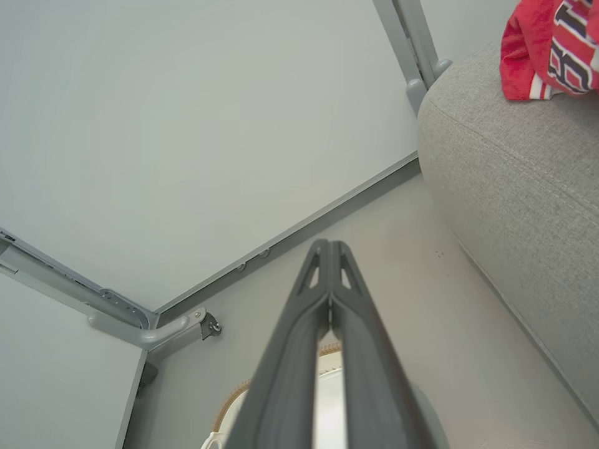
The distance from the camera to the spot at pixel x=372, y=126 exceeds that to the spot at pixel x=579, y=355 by 44.8 cm.
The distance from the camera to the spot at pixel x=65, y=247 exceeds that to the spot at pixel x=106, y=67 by 22.1 cm.
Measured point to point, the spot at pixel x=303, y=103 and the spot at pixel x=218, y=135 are 19.0 cm apart.
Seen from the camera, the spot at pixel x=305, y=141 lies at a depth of 68.0 cm.
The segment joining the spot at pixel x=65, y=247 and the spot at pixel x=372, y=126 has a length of 79.6 cm.
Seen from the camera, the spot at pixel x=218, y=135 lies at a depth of 65.2 cm.
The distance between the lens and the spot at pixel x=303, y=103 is 63.1 cm.
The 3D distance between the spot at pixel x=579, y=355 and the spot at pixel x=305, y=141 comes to 57.9 cm.
